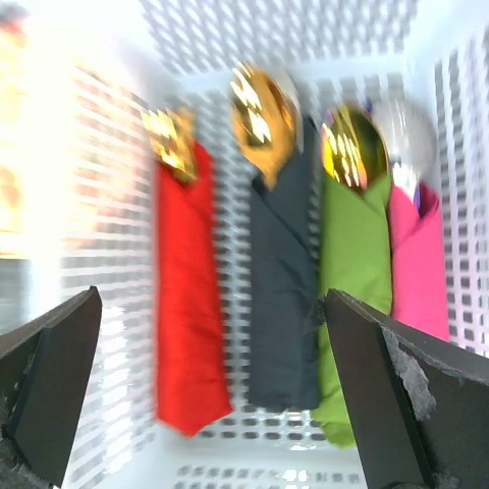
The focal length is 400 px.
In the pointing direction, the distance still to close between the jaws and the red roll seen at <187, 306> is 6 cm.
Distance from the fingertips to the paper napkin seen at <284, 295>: 11 cm.
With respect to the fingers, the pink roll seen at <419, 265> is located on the right.
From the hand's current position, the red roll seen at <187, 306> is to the left.
